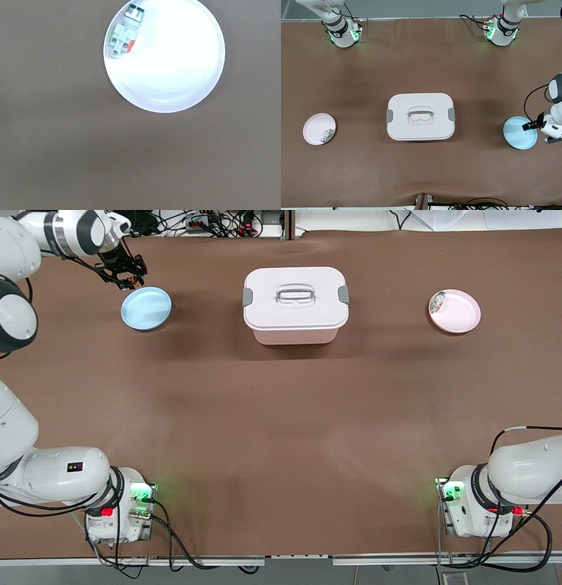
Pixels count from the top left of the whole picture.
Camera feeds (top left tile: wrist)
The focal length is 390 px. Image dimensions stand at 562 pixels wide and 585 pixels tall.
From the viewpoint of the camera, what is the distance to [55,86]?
63.0 cm

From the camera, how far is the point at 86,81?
622 millimetres

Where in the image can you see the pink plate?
(181, 67)

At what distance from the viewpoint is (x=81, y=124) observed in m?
0.636

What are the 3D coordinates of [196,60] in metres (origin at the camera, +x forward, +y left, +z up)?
(0.587, -0.086, 0.069)

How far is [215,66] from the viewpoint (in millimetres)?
579

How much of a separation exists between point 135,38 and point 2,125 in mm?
262

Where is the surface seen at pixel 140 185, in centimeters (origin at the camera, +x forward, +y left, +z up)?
(64.0, -0.1, -13.0)

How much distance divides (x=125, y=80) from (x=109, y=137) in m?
0.098

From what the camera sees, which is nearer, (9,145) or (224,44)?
(224,44)

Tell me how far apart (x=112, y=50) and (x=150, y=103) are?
10.0 cm

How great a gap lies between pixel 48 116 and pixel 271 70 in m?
0.361

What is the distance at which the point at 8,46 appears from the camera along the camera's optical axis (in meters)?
0.629

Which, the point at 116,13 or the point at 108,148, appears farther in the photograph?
the point at 108,148

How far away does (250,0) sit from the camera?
564 mm

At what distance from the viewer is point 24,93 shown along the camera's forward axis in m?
0.639

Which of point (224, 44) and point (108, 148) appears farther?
point (108, 148)

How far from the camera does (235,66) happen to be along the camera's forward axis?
0.585 meters
